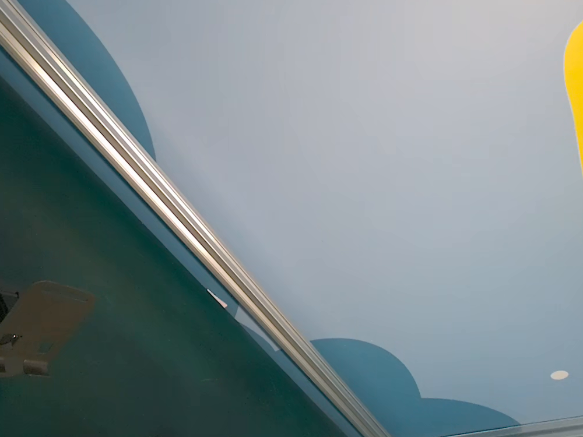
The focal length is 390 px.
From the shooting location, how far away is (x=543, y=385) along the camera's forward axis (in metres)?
0.752

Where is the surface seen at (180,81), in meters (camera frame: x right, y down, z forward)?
(-0.127, -0.140, 0.427)

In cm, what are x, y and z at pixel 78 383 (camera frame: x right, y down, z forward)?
(-21.0, 15.2, 34.8)

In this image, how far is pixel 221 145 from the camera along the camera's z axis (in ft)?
1.553

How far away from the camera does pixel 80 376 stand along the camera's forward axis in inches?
13.84

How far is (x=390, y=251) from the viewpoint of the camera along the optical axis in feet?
1.884

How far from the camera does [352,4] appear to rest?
0.392 m

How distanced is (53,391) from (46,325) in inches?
3.71

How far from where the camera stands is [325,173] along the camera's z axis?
0.500 metres

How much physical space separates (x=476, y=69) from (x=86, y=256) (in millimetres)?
446

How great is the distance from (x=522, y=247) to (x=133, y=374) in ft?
1.675

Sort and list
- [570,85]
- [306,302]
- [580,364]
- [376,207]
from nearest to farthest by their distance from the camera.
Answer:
[570,85] < [376,207] < [306,302] < [580,364]

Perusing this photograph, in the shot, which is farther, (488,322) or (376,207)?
(488,322)

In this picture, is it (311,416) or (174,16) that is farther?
(311,416)

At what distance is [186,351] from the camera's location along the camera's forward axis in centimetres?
50.8

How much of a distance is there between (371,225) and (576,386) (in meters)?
0.494

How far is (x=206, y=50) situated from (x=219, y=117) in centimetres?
7.0

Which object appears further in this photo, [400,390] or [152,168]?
[400,390]

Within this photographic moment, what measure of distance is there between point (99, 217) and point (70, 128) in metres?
0.108

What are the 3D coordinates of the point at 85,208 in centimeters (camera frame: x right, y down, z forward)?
(-25.3, -1.0, 44.3)

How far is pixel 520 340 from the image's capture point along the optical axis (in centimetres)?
68.4

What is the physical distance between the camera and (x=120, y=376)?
1.296 ft

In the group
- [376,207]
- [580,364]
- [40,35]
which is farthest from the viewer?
[580,364]
